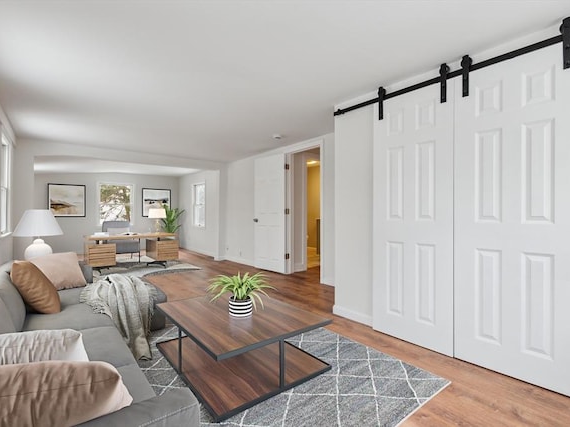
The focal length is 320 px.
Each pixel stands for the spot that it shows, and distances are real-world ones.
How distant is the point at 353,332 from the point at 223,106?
8.82 ft

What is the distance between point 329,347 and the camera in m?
2.59

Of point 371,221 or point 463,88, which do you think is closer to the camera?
point 463,88

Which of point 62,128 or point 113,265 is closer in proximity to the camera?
point 62,128

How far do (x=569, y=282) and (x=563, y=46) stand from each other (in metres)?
1.43

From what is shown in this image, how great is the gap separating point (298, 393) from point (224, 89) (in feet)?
8.56

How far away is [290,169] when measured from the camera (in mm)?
5598

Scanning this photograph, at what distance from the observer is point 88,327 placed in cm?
203

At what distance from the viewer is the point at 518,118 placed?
2112 mm

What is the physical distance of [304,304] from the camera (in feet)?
12.6

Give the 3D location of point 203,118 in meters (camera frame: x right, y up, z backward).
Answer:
(-1.00, 1.18, -3.94)

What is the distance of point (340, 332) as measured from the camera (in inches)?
116

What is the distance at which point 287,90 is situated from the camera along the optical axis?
3.06 meters

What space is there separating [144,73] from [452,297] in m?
3.07

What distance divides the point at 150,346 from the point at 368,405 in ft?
5.68

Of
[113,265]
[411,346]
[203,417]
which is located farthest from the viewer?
[113,265]

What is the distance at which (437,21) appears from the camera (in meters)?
1.96

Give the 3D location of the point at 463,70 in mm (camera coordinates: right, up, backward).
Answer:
(1338, 1074, -2388)

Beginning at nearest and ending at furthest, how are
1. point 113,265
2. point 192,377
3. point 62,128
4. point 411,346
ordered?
point 192,377 < point 411,346 < point 62,128 < point 113,265

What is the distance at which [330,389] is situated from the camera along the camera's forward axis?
1.98 metres

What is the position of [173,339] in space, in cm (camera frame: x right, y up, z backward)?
(-94, -107, -270)

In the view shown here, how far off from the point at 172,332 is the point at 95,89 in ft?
7.78

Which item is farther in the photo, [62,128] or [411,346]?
[62,128]
